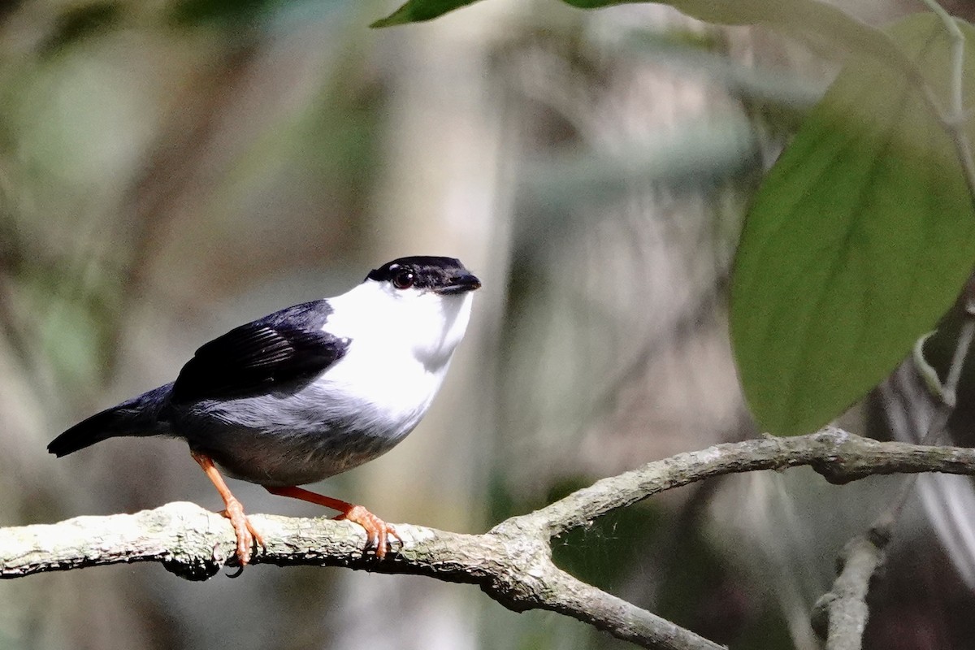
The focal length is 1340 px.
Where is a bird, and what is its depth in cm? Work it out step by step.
Location: (308, 390)
Opposite edges: (57, 454), (469, 314)
Apparent size = √((469 − 57)² + (454 − 314)²) = 435 px
Actual size ≈ 9.7 cm
Depth = focal length × actual size / apparent size = 1340 × 9.7 / 435 = 29.9 cm
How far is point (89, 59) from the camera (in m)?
0.39
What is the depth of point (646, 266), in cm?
36.6
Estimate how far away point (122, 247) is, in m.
0.38
